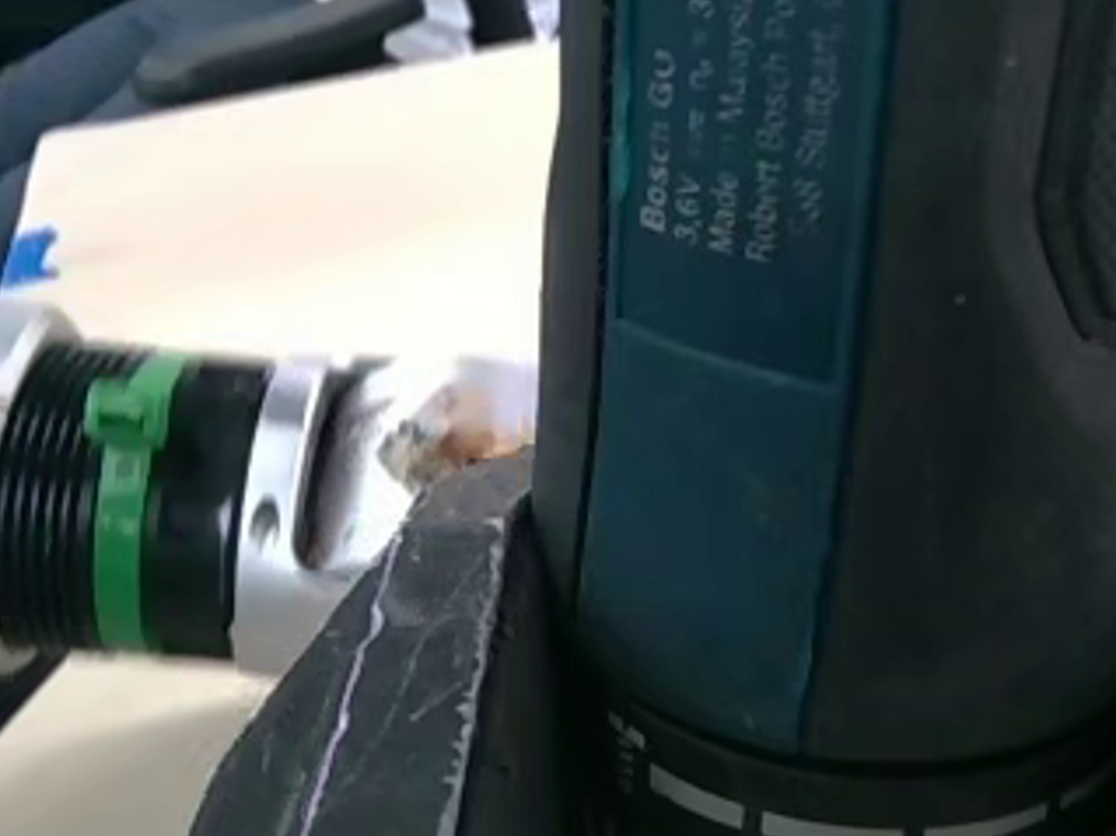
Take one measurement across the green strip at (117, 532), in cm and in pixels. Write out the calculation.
True span ≈ 5.0 cm
Edge pixels: (103, 640), (140, 367)
Apparent span = √((140 - 103)² + (640 - 367)²) = 275 px
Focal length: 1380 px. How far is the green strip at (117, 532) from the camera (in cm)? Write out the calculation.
Distance = focal length × true span / apparent span = 1380 × 5.0 / 275 = 25.1 cm
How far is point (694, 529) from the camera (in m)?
0.068
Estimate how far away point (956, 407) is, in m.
0.063
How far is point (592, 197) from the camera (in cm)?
6.5
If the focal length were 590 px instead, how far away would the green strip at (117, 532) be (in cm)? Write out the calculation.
Distance = focal length × true span / apparent span = 590 × 5.0 / 275 = 10.7 cm
